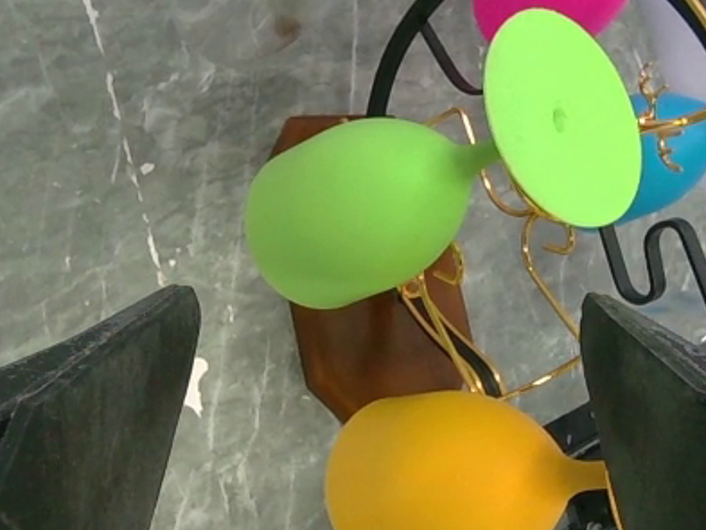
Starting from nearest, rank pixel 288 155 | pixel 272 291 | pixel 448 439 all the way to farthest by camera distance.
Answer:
pixel 448 439 → pixel 288 155 → pixel 272 291

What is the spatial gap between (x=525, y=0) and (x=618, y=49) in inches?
13.01

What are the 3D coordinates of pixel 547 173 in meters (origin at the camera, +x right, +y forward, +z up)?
(0.060, 0.213, 0.028)

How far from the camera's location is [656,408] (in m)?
0.10

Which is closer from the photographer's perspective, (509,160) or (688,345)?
(688,345)

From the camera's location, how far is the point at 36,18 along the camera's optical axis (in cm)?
41.5

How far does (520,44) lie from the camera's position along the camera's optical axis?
0.22 m

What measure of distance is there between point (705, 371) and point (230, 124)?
16.02 inches

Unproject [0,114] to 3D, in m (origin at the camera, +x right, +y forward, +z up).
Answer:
(-0.196, 0.397, 0.085)

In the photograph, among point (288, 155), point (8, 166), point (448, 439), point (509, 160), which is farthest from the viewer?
point (8, 166)

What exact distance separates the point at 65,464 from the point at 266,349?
0.36 metres

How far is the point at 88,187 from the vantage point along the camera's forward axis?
414 millimetres

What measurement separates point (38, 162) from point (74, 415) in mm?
345

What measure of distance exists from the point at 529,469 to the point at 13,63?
1.154 feet

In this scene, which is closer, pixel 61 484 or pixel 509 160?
pixel 61 484

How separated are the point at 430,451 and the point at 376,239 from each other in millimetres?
87

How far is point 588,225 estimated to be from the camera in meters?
0.21

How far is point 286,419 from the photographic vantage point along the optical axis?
0.45m

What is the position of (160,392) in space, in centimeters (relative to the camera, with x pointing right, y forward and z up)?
(-3.5, 13.1, -2.3)

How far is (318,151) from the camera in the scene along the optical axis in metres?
0.30

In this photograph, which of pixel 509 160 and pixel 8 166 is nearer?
pixel 509 160

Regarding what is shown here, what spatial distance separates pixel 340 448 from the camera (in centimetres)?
32.9

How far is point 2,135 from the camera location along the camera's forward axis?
0.40 meters
